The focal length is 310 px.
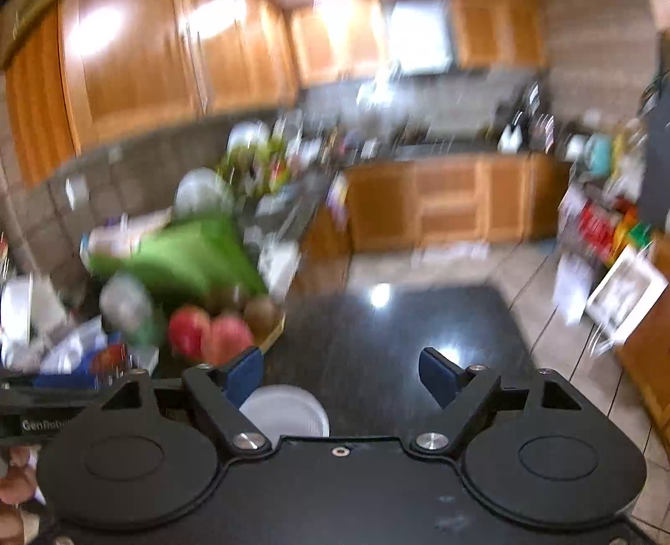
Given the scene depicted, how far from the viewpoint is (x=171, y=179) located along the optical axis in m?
1.256

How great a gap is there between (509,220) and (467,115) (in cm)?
102.5

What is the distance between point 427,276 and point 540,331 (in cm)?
95.0

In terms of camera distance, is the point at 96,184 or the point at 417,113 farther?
the point at 417,113

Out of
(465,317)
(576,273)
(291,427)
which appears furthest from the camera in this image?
(576,273)

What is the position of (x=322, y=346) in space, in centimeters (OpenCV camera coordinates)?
(-3.4, 10.9, 47.4)

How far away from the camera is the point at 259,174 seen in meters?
1.699

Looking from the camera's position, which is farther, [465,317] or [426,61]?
[426,61]

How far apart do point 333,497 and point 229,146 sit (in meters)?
1.904

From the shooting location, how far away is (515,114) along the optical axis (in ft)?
6.767

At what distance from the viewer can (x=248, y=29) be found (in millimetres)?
1272

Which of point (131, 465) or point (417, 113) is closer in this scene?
point (131, 465)

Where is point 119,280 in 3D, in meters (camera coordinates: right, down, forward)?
(-0.443, 0.009, 0.501)

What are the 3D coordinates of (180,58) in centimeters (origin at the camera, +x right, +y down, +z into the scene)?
(-57.7, -76.3, 78.9)

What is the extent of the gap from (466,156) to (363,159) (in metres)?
0.785

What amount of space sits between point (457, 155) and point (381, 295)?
195.8cm

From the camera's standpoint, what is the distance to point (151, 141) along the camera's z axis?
109.2 cm

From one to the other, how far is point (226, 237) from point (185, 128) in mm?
1185

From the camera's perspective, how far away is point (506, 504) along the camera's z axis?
0.116 ft

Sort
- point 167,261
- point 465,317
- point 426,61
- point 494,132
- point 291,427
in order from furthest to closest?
point 494,132 → point 426,61 → point 167,261 → point 465,317 → point 291,427

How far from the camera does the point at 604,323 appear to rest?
3.300ft

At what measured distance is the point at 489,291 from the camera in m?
0.508

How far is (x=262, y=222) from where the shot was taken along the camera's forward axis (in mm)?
1403
